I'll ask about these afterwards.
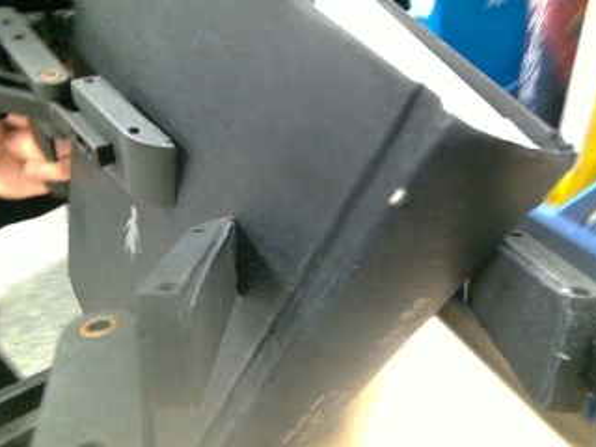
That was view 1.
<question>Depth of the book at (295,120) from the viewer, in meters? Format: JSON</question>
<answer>{"value_m": 0.079}</answer>
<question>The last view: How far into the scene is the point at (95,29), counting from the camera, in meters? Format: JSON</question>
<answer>{"value_m": 0.147}</answer>
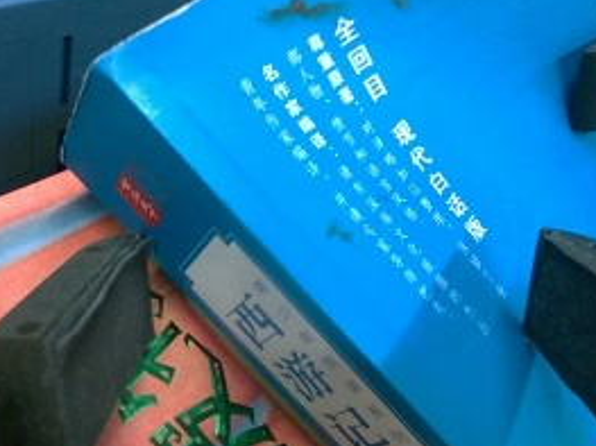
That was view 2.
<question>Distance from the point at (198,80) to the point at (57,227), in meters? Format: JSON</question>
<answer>{"value_m": 0.041}</answer>
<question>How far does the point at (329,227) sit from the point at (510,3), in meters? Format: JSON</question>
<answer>{"value_m": 0.094}</answer>
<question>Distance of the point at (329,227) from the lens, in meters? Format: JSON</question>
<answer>{"value_m": 0.094}</answer>
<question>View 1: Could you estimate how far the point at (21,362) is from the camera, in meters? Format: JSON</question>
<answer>{"value_m": 1.219}</answer>
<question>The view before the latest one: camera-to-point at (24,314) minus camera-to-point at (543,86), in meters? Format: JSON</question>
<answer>{"value_m": 1.150}</answer>
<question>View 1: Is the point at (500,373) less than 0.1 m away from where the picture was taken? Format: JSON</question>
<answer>{"value": false}</answer>
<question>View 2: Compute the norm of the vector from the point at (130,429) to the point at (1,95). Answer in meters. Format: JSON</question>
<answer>{"value_m": 0.094}</answer>
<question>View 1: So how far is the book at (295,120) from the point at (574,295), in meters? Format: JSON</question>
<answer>{"value_m": 0.058}</answer>
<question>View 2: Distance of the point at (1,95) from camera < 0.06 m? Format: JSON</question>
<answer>{"value": false}</answer>
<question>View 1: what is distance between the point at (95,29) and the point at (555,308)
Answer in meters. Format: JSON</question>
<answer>{"value_m": 0.165}</answer>
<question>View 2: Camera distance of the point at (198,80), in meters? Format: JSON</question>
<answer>{"value_m": 0.080}</answer>
